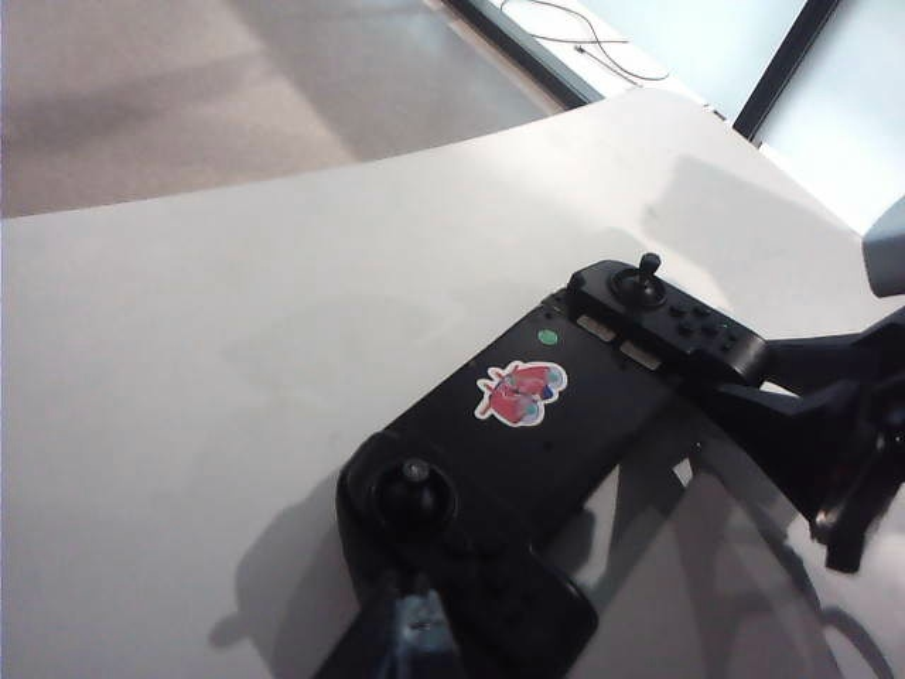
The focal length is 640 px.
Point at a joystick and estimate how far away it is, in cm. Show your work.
Pixel: (637, 286)
Edge pixels: (611, 286), (658, 279)
Span in the image = sqrt((658 - 611)^2 + (286 - 279)^2) = 48 px
Actual span: about 2.5 cm
Depth = focal length * actual span / span in the image = 640 * 2.5 / 48 = 33.3 cm
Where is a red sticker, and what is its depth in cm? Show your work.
Pixel: (519, 389)
Edge pixels: (482, 392), (557, 395)
Span in the image = sqrt((557 - 482)^2 + (395 - 392)^2) = 75 px
Actual span: about 3.5 cm
Depth = focal length * actual span / span in the image = 640 * 3.5 / 75 = 29.9 cm
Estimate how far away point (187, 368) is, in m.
0.288
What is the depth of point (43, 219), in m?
0.320
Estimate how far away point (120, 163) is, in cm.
133.0
